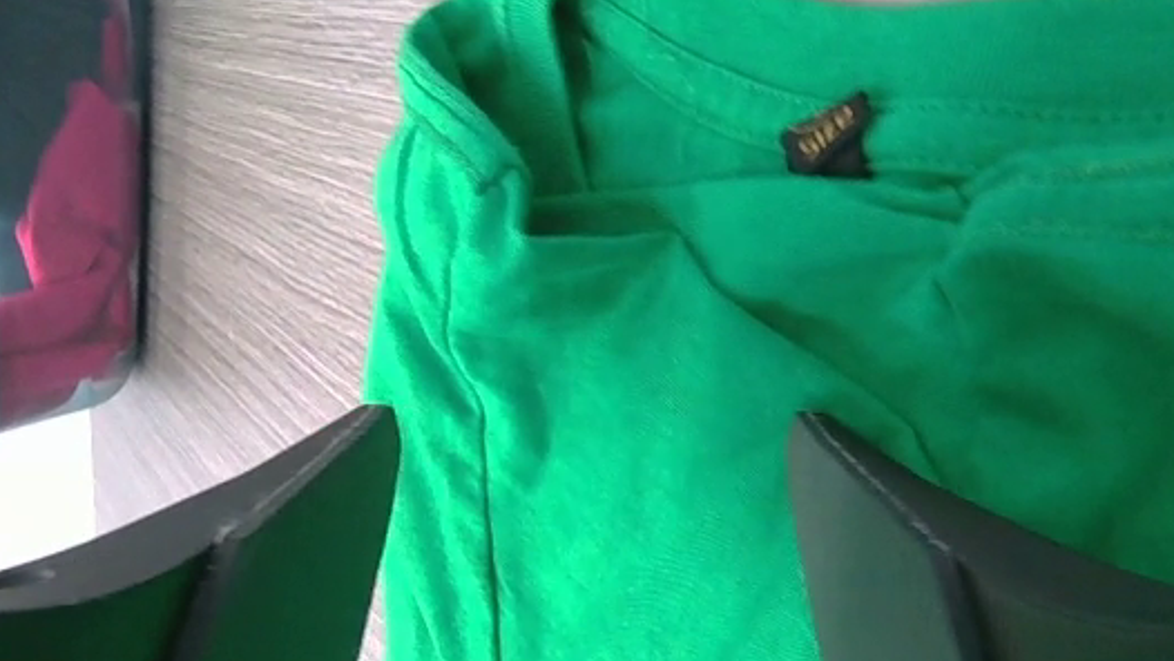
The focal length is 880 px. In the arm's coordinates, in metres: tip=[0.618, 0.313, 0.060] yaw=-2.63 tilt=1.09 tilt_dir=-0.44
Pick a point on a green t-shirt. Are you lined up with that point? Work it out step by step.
Green t-shirt: at (1054, 307)
Spot straight below the gripper: (692, 407)
Gap right in the picture: about 0.064 m
Gap up in the picture: about 0.022 m
Picture right, in the arm's axes = (cos(yaw), sin(yaw)) = (cos(-2.63), sin(-2.63)) = (-0.872, -0.490)
Picture up, in the arm's axes = (-sin(yaw), cos(yaw)) = (0.490, -0.872)
Move = gap right * picture right + gap up * picture up = 0.064 * (-0.872, -0.490) + 0.022 * (0.490, -0.872) = (-0.045, -0.051) m
Target = tip + move = (0.618, 0.313) + (-0.045, -0.051) = (0.573, 0.262) m
Length of the move = sqrt((-0.045)^2 + (-0.051)^2) = 0.068 m
Lined up (within 0.02 m)? 0.068 >= 0.02, so no
